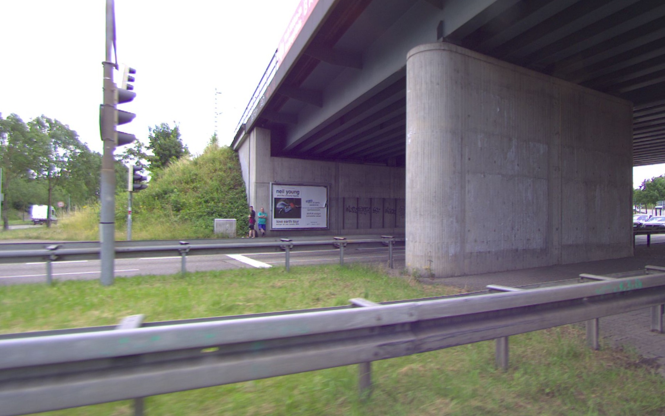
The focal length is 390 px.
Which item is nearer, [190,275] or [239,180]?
[190,275]

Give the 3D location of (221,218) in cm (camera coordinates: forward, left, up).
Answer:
(2167, 611, -59)

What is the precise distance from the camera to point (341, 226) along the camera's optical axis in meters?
25.2

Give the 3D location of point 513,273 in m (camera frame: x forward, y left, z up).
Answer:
(7.96, -3.83, -1.33)

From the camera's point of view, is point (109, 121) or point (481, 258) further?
point (481, 258)

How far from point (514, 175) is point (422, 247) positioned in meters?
3.05

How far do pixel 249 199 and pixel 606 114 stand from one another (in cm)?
1844

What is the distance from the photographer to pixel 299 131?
20.3 meters

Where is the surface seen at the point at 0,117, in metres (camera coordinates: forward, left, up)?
(26.57, 21.83, 5.70)

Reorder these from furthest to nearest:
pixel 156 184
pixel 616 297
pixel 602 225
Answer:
pixel 156 184, pixel 602 225, pixel 616 297

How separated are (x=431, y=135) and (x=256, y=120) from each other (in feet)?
57.2

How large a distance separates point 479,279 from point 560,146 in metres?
5.02

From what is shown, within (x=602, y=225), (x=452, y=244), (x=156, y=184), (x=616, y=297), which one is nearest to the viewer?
(x=616, y=297)

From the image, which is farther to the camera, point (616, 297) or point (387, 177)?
point (387, 177)

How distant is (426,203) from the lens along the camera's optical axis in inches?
313

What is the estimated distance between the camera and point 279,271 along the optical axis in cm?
785

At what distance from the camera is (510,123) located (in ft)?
29.4

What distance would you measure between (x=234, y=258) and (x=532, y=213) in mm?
8846

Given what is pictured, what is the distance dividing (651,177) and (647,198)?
4071 millimetres

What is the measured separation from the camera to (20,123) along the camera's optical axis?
2742cm

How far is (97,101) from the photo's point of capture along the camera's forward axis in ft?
21.8

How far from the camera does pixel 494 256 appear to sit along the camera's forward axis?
8640mm

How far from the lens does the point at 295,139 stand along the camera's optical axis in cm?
2121
